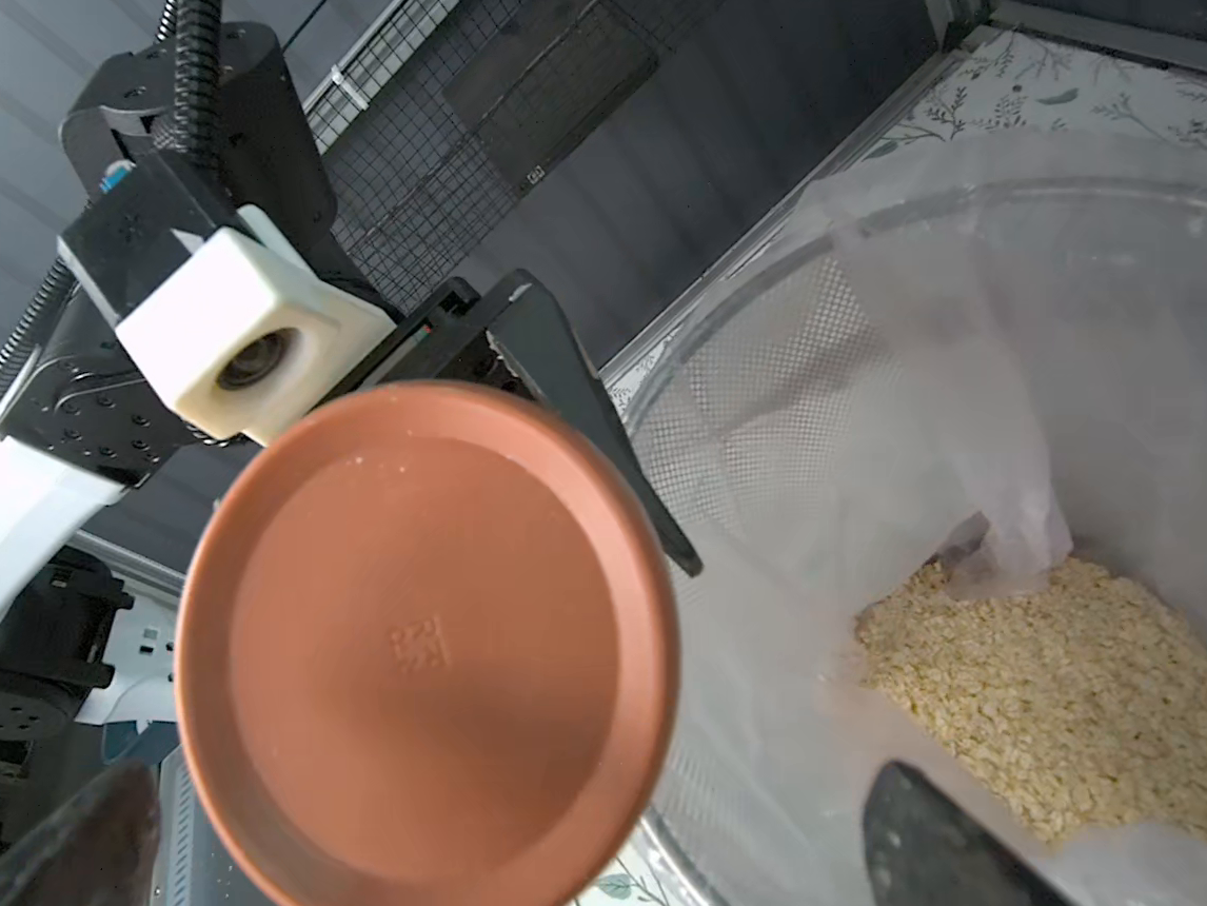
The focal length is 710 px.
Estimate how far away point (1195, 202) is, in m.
0.216
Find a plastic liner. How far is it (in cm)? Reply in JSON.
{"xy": [1036, 342], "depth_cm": 27.2}
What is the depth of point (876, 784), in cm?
9.4
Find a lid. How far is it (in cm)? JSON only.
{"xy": [426, 624], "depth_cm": 10.0}
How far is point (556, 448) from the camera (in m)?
0.100
